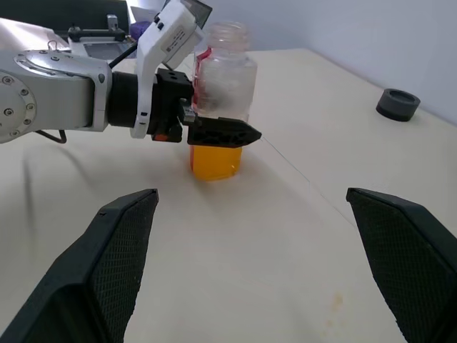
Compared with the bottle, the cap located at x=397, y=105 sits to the right in the photo.
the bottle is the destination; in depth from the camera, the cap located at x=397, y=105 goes closer
